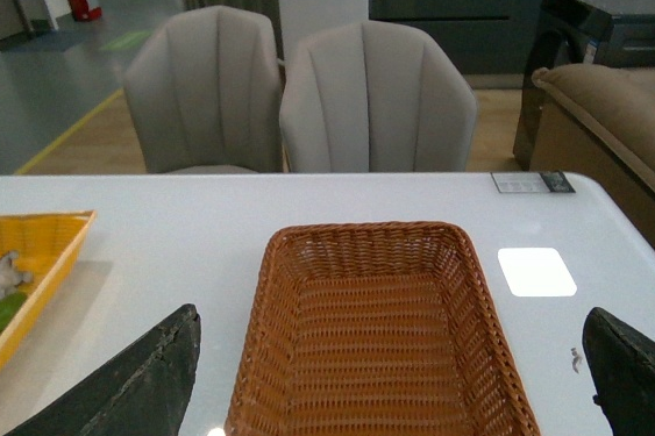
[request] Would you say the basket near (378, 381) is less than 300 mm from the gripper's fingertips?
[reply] No.
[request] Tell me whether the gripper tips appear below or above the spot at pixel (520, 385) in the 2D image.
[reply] Above.
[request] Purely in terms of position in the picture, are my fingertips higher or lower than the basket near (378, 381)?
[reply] Higher.
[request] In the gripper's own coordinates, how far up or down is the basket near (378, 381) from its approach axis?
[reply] Down: 303 mm.
